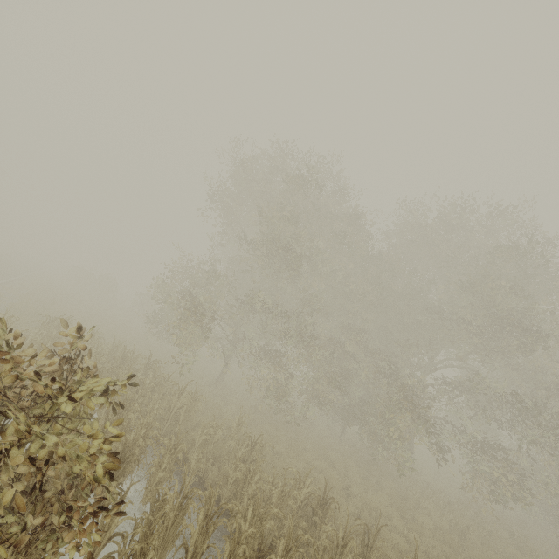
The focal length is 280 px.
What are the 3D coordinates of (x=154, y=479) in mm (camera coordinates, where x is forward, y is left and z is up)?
(6820, 3058, -4870)

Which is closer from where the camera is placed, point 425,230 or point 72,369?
point 72,369

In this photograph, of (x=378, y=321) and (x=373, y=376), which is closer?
(x=373, y=376)

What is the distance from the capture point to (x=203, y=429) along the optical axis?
942 centimetres

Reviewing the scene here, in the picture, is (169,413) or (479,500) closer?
(169,413)

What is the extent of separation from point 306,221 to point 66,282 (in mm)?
34359

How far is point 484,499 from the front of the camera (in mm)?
14414

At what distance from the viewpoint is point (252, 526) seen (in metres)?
5.80

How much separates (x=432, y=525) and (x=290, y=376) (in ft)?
29.2

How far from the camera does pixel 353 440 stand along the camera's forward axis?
19531 mm

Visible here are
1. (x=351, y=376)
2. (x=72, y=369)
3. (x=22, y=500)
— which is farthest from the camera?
(x=351, y=376)

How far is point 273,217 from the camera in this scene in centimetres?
1436

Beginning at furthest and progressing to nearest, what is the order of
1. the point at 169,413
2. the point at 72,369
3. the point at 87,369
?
1. the point at 169,413
2. the point at 72,369
3. the point at 87,369

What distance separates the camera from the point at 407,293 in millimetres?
17328

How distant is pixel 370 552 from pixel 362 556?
26 centimetres

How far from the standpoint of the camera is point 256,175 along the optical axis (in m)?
21.5

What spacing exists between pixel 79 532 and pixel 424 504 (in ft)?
50.8

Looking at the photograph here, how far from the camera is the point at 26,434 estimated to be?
10.7 ft

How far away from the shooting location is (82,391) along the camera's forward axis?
3367 mm

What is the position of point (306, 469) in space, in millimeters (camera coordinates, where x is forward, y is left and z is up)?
(11430, -1089, -7769)

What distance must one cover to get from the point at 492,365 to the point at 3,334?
2054 cm

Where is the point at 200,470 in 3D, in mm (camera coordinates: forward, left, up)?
(9141, 2585, -6241)

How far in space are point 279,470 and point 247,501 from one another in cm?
383
